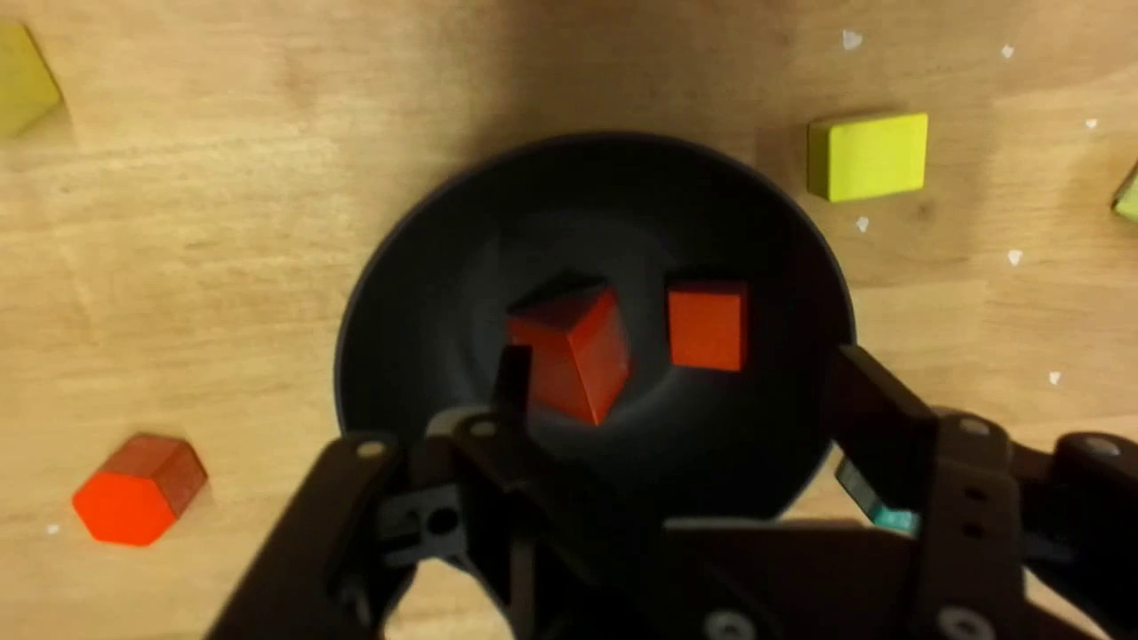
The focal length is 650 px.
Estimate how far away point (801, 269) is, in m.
0.218
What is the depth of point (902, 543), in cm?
9.2
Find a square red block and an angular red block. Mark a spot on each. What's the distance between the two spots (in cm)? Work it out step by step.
Square red block: at (707, 330), depth ~ 25.3 cm
Angular red block: at (573, 356), depth ~ 23.1 cm
Difference across the image ~ 5.2 cm
Depth difference = 25.3 - 23.1 = 2.2 cm
Straight-line distance = sqrt(difference across the image**2 + depth difference**2) = sqrt(5.2**2 + 2.2**2) = 5.6 cm
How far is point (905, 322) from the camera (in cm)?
28.7
